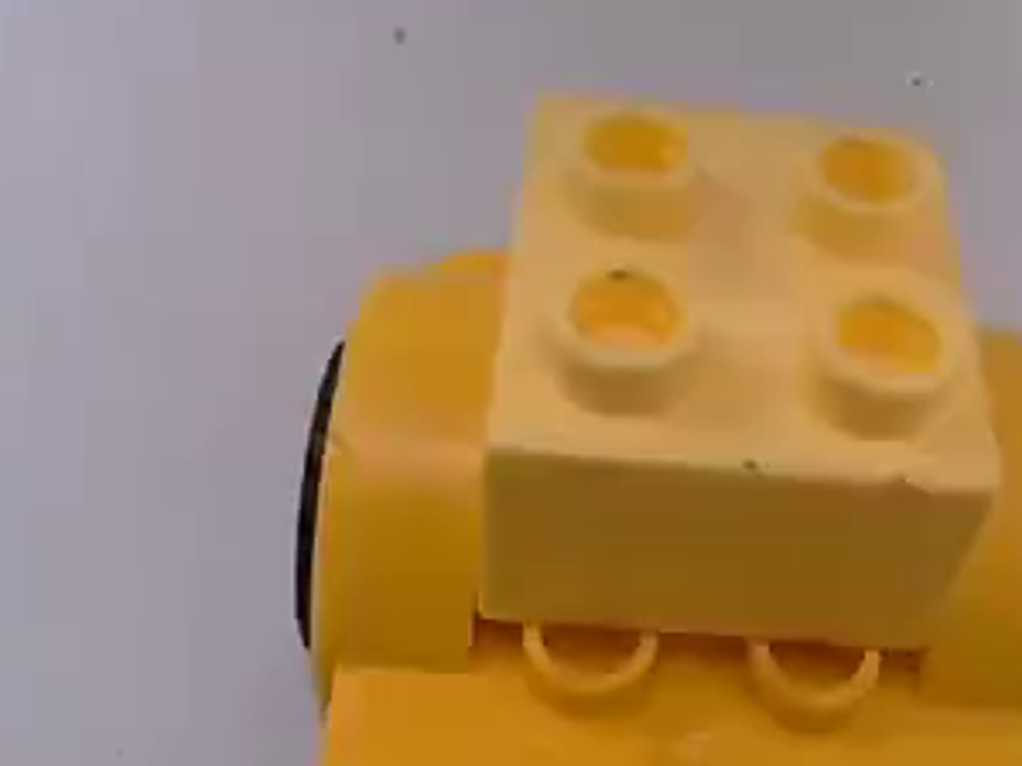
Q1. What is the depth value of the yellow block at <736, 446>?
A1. around 8.4 centimeters

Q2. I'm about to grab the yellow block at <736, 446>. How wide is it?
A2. around 3.2 centimeters

